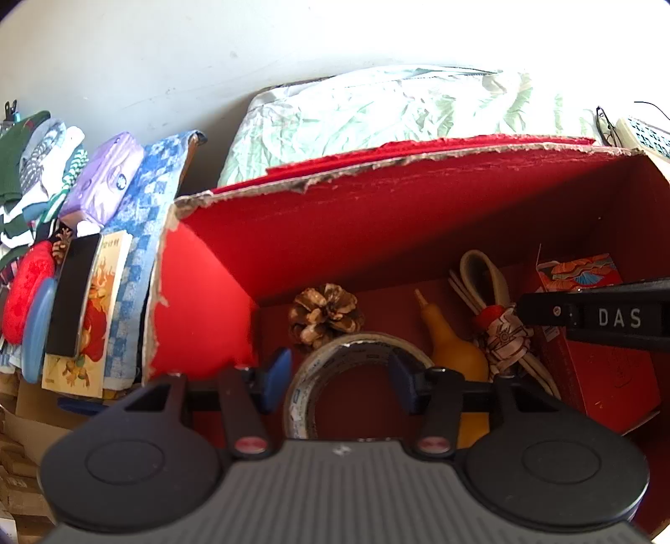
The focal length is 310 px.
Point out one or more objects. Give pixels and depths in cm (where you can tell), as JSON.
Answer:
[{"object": "yellow gourd", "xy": [452, 342], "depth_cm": 17.9}, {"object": "book", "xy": [96, 317], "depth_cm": 27.5}, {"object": "blue disc", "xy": [40, 330]}, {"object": "purple tissue pack", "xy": [104, 179], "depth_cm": 33.5}, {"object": "pine cone", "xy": [324, 314], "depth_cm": 19.6}, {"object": "red cardboard box", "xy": [377, 167], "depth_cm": 13.1}]

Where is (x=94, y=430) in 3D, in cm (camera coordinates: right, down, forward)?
(-6.0, 3.6, 5.0)

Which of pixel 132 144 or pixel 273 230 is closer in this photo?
pixel 273 230

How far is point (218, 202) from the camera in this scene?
13.3 centimetres

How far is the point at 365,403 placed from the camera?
19.6 cm

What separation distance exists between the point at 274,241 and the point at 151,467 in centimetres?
13.7

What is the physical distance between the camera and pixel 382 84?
387mm

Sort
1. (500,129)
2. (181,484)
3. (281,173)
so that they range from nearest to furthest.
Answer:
(181,484) → (281,173) → (500,129)

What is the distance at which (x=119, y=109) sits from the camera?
0.43 metres

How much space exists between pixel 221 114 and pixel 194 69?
108 mm

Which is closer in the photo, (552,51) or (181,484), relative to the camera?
(181,484)

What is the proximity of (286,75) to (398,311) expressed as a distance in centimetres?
43.7

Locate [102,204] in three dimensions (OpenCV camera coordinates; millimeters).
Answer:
(-343, -106, 339)

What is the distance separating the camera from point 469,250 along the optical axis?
0.665 feet

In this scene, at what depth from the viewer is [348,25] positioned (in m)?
0.36

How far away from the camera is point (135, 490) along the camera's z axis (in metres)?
0.04

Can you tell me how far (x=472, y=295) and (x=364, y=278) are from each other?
0.07 metres

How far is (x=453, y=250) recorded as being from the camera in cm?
20.1
